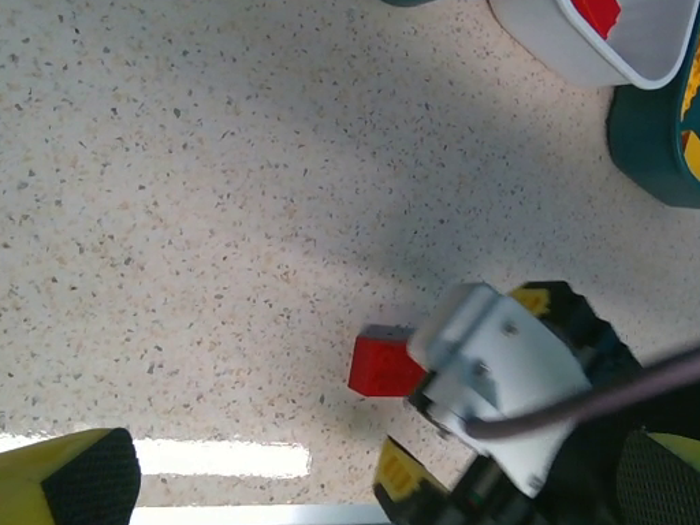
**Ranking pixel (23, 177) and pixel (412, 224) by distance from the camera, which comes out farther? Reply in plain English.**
Pixel (412, 224), it's more distant.

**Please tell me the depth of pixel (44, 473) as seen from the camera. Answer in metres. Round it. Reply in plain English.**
Close to 0.07m.

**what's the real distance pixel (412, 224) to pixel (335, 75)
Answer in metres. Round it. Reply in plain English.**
Around 0.10m.

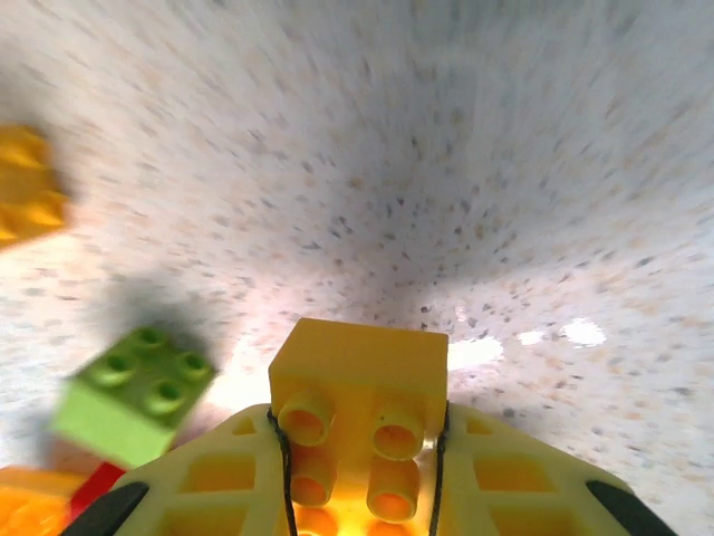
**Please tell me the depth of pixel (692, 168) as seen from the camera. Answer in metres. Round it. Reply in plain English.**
Close to 0.11m.

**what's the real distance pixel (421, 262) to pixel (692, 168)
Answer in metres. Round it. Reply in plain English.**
Around 0.07m.

